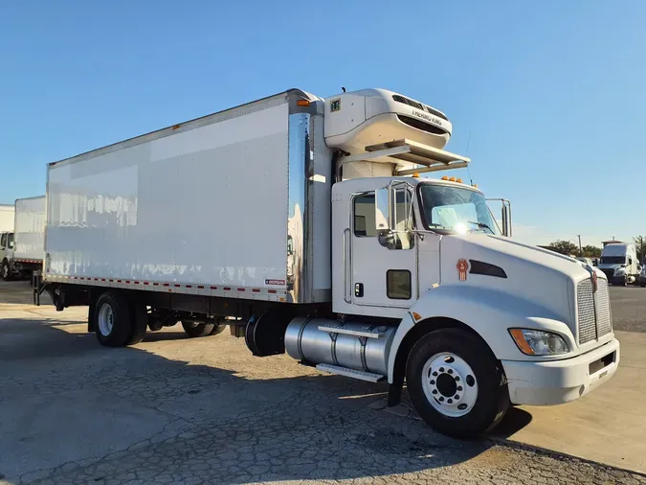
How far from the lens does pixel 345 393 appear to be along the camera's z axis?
21.6 ft

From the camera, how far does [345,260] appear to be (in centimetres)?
628

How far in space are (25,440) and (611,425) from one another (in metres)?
5.96

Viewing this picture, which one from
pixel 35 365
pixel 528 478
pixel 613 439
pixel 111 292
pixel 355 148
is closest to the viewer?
pixel 528 478

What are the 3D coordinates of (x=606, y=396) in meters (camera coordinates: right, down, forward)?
(3.67, 1.99, 6.50)

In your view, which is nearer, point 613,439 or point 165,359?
point 613,439

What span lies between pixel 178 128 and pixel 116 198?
232 cm

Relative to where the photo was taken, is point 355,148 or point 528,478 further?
point 355,148

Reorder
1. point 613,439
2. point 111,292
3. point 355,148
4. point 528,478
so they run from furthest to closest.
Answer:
point 111,292 → point 355,148 → point 613,439 → point 528,478

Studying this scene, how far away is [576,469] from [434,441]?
122 cm

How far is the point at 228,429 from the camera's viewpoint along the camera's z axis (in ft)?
16.8

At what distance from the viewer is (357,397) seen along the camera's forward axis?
642cm

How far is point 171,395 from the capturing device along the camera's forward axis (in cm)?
640

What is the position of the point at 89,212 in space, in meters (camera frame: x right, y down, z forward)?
(-4.78, -0.62, 10.27)

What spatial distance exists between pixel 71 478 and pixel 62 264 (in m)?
8.12

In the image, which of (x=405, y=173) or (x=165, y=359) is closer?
(x=405, y=173)

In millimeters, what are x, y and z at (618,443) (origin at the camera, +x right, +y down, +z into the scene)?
(2833, 1921, 4812)

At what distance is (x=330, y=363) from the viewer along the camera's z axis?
6281 mm

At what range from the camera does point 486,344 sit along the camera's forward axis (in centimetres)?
472

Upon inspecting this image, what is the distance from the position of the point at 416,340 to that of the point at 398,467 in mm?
1463

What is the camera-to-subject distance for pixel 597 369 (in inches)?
187

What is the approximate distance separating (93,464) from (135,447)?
0.44 m

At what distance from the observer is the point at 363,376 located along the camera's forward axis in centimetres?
569
